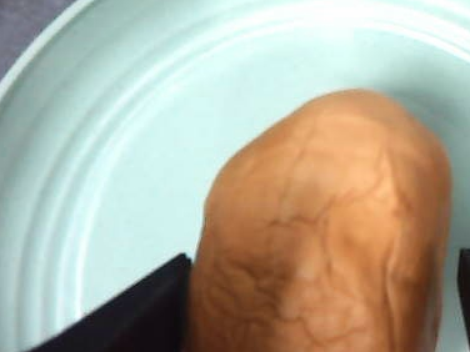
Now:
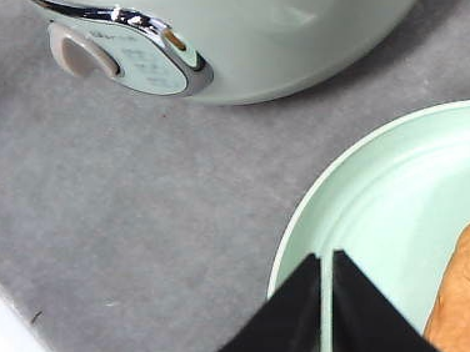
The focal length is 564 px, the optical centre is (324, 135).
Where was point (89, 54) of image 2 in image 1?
out of view
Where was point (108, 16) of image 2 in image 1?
out of view
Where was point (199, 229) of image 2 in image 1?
out of view
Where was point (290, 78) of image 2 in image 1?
out of view
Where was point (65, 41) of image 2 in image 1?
out of view
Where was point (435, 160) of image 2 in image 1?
[178, 56]
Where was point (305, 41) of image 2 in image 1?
out of view
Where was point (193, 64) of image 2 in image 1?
out of view
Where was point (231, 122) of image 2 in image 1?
out of view
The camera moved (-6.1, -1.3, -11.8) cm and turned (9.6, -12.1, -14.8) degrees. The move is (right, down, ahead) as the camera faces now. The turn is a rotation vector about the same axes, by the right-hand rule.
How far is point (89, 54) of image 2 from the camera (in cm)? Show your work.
Match in image 1: out of view, so can't triangulate
Depth by eye: about 27.9 cm
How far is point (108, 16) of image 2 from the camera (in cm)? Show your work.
Match in image 1: out of view, so can't triangulate
Depth by eye: about 25.2 cm
